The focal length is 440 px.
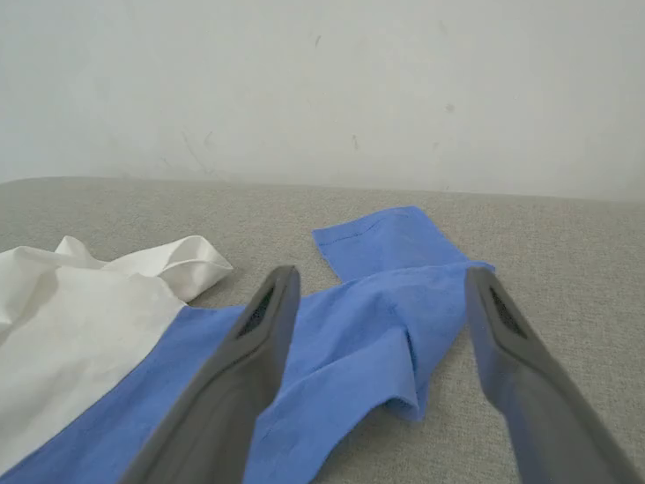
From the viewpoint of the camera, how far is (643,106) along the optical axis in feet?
1.363

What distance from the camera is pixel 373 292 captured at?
0.268 meters

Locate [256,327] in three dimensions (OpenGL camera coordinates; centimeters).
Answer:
(-1.3, -1.7, -9.1)

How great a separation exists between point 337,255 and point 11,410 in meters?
0.217

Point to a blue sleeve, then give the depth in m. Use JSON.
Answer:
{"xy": [379, 237], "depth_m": 0.346}

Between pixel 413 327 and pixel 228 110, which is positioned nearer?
pixel 413 327

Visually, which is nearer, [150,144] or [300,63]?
[300,63]

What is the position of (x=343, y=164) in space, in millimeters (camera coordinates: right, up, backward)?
(30, 107, -605)

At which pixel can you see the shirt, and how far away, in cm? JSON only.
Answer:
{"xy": [25, 349], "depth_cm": 28.2}

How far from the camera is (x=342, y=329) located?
0.863 feet

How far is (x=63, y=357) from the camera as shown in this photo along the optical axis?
27.8cm

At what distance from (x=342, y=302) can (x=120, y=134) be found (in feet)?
1.923

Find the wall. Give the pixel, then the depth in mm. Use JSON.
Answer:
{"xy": [387, 40], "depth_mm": 475}

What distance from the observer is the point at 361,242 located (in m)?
0.358

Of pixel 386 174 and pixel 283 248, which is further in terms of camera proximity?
pixel 386 174

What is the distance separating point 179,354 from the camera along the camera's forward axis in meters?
0.284

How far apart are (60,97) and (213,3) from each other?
0.340 m

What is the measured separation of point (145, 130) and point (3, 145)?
1.121 feet

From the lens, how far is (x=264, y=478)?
22.0cm

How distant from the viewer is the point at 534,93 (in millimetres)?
451
